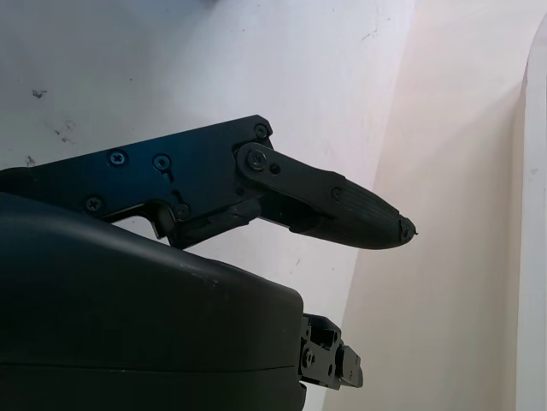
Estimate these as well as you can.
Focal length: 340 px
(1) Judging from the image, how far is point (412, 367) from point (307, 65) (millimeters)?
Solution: 383 mm.
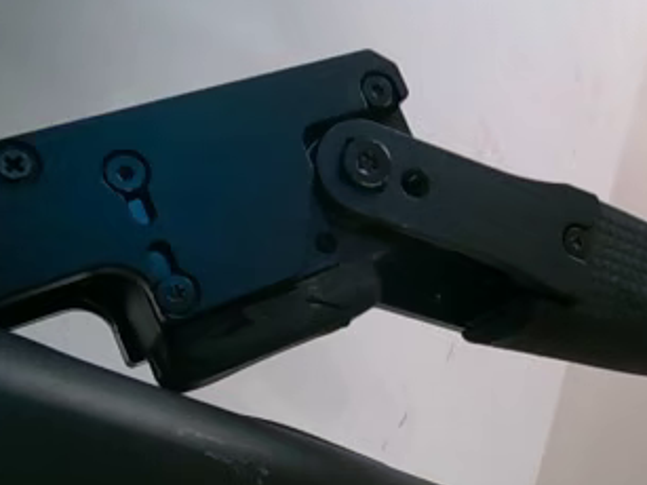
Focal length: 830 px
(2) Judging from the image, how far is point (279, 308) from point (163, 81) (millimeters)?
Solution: 161 mm.
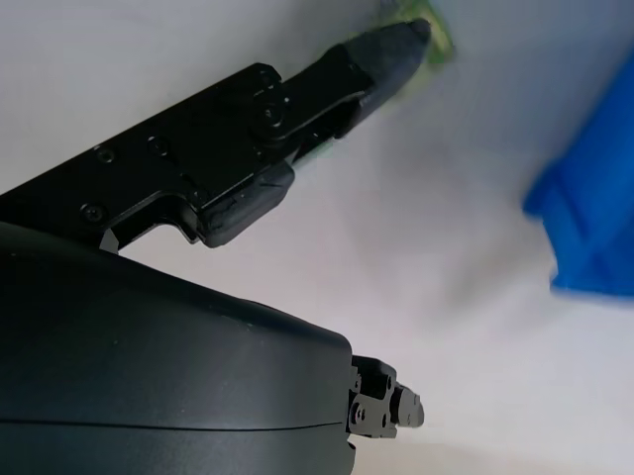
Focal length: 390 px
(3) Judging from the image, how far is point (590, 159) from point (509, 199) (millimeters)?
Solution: 58 mm.
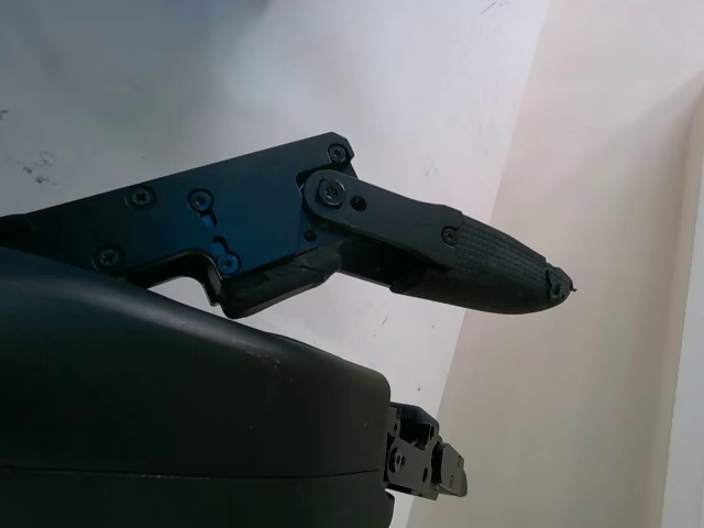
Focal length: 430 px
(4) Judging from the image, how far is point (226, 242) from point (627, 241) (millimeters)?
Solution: 463 mm.
